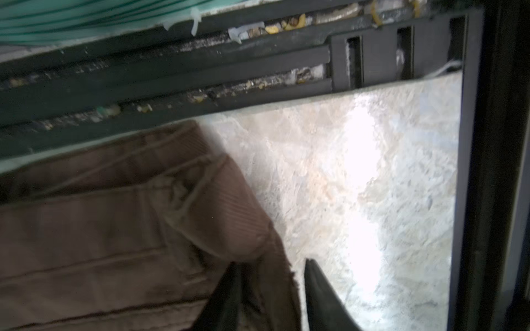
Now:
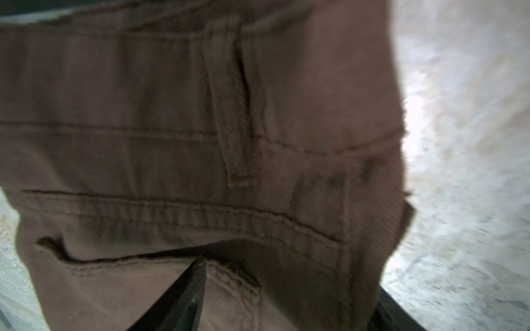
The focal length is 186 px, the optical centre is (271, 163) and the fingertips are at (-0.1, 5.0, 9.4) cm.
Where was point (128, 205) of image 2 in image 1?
[98, 322]
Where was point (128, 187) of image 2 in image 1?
[97, 307]
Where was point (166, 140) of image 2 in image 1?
[128, 260]
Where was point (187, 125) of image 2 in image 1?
[144, 245]
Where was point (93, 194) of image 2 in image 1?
[65, 319]
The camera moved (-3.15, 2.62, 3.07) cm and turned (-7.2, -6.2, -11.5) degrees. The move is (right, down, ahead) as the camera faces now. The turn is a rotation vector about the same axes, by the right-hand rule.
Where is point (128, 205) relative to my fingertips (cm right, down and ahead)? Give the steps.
In image 1: (98, 322)
Lens distortion: small, but non-square pixels can throw off triangulation
Depth ≈ 8.7 cm
Right of the camera = (x - centre x) · depth / focal length = (128 - 271) · 8.7 / 186 = -6.7 cm
Down from the camera = (y - centre y) · depth / focal length = (205 - 163) · 8.7 / 186 = 2.0 cm
From the fingertips = (right, down, depth) - fingertips = (-6.7, 2.0, 8.7) - (-0.1, 5.0, 9.4) = (-6.6, -3.0, -0.7) cm
Between the fingers? no
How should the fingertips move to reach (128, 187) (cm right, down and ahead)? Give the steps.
In image 1: (97, 307)
Lens distortion: small, but non-square pixels can throw off triangulation
Depth ≈ 8.6 cm
Right of the camera = (x - centre x) · depth / focal length = (128 - 271) · 8.6 / 186 = -6.6 cm
Down from the camera = (y - centre y) · depth / focal length = (187 - 163) · 8.6 / 186 = 1.1 cm
From the fingertips = (right, down, depth) - fingertips = (-6.6, 1.1, 8.6) - (-0.1, 5.0, 9.4) = (-6.5, -3.9, -0.8) cm
Between the fingers? no
